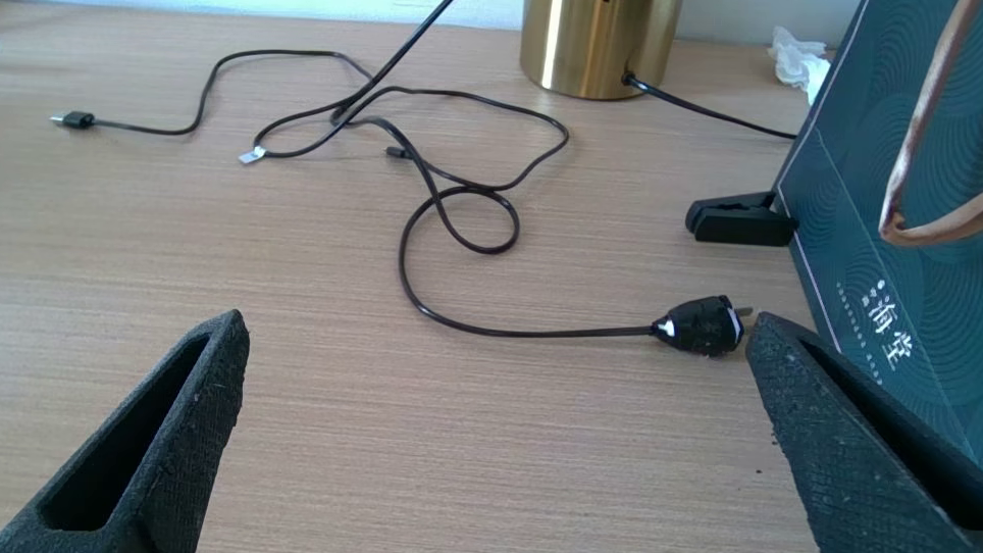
the black plug at pixel [701, 329] breadth (inches)	1.1
the black plug at pixel [701, 329] measured length (inches)	1.7
the black plug at pixel [701, 329] depth value (inches)	12.8
